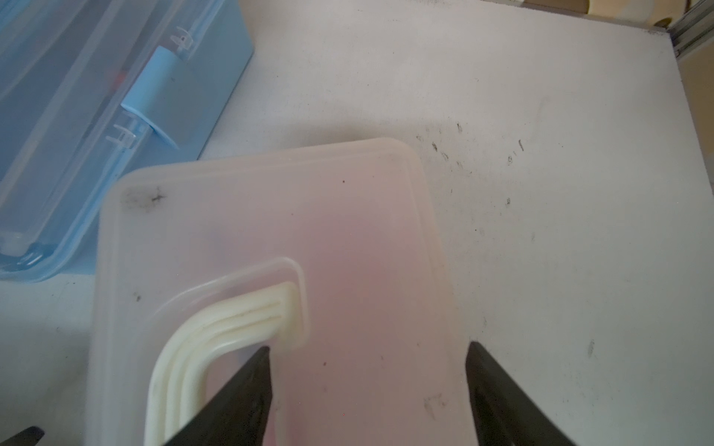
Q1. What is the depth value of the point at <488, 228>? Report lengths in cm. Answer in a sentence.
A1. In camera coordinates, the point at <488, 228> has a depth of 25.0 cm.

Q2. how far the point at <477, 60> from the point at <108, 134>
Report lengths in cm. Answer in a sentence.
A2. In the real scene, the point at <477, 60> and the point at <108, 134> are separated by 36.5 cm, point to point.

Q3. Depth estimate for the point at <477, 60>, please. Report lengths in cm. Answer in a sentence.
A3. Along the camera's viewing axis, the point at <477, 60> is 30.8 cm out.

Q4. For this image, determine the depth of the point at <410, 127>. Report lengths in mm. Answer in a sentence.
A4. From where the picture was taken, the point at <410, 127> is about 273 mm away.

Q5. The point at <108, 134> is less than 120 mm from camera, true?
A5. No

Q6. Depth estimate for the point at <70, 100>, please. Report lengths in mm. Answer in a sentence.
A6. In this image, the depth of the point at <70, 100> is roughly 145 mm.

